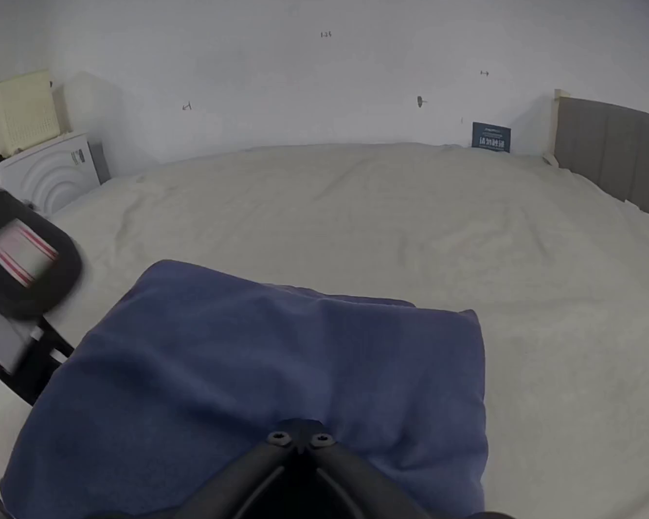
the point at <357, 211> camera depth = 0.355 m
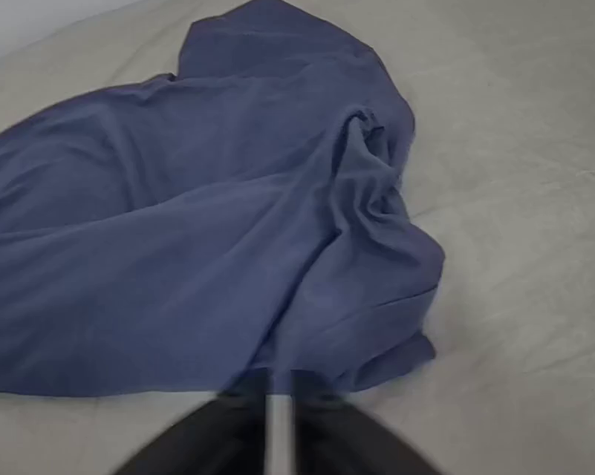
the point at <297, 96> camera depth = 0.317 m
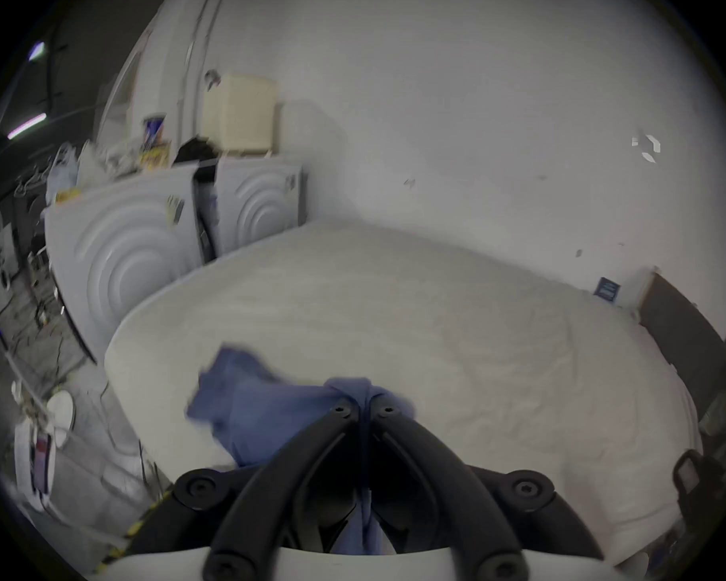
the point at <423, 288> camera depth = 0.616 m
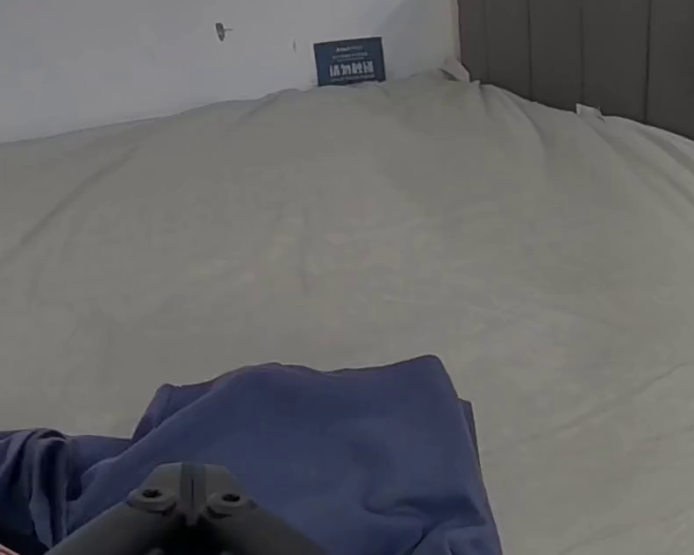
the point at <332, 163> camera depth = 0.619 m
